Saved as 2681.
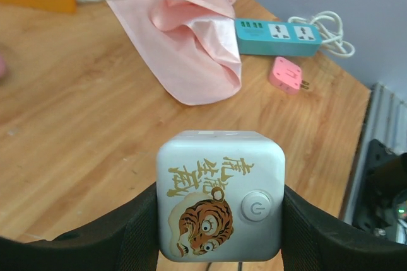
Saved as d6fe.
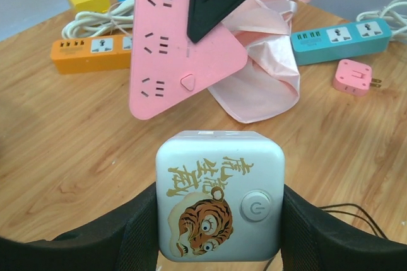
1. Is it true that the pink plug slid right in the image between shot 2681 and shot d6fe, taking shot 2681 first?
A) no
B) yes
B) yes
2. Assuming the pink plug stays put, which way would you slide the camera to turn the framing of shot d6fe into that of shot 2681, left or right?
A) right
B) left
A) right
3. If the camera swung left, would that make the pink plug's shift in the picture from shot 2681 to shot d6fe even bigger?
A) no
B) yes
B) yes
